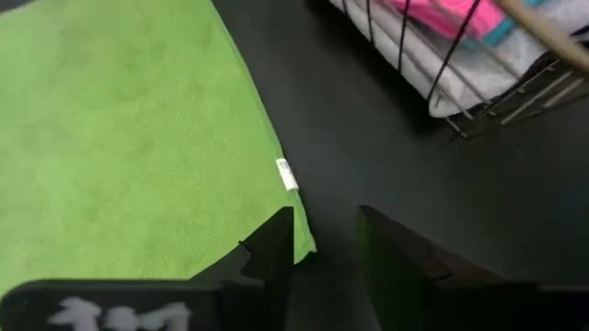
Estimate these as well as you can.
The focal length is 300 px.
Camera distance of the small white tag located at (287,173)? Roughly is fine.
8 in
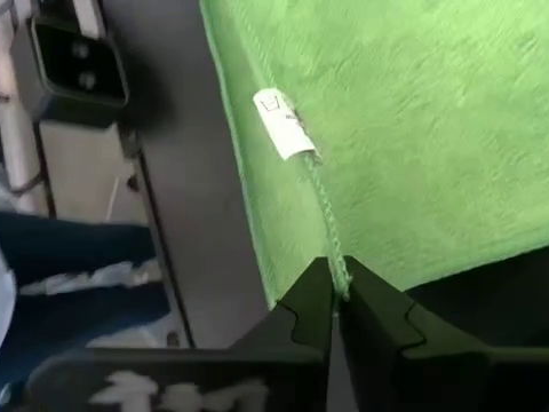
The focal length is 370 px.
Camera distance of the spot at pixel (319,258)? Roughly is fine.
4 in
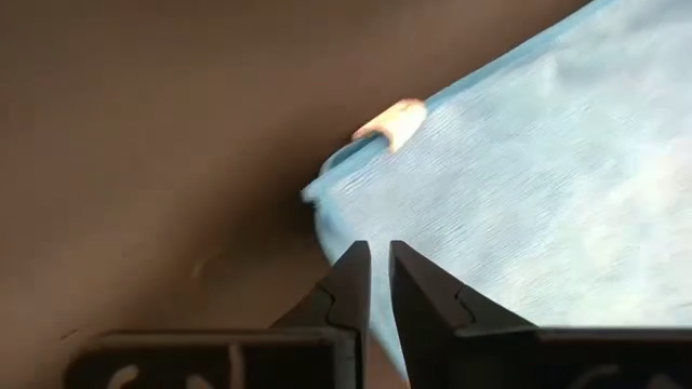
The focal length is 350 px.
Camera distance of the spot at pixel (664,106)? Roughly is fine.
7 in
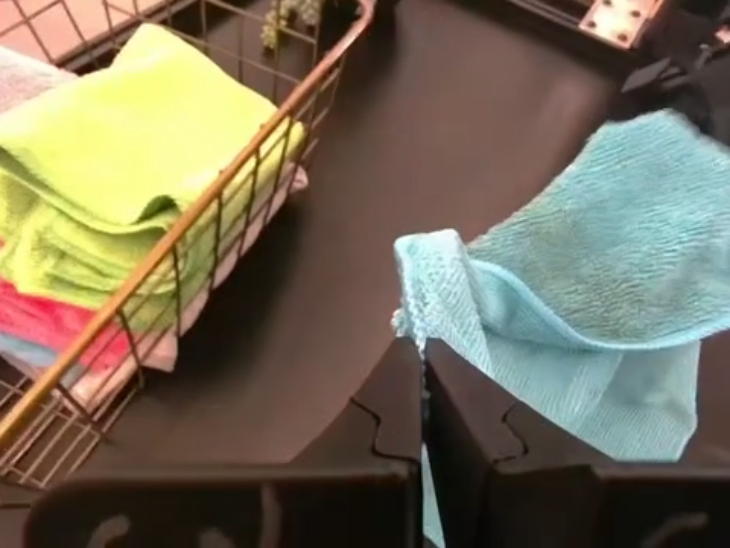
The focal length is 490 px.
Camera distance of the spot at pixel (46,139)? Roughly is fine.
8 in
